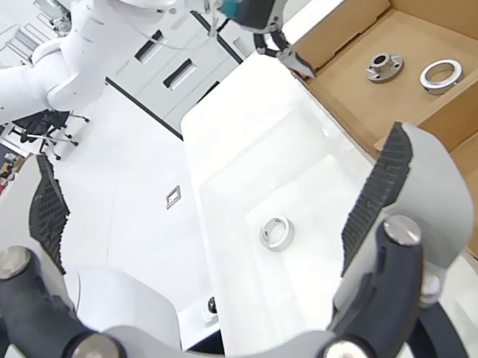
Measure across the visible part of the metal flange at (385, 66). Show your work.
True size ≈ 5.5 cm
Endpoints: (366, 73), (402, 61)
Size in pixels = √((402 - 366)² + (73 - 61)²) = 38 px
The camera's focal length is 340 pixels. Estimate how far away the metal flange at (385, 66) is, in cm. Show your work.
Distance from the camera = focal length · true size / size in pixels = 340 · 5.5 / 38 = 49.2 cm
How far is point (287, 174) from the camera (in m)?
0.530
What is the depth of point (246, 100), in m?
0.754
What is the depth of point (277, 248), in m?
0.451
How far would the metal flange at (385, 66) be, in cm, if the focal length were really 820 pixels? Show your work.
Distance from the camera = focal length · true size / size in pixels = 820 · 5.5 / 38 = 118.7 cm
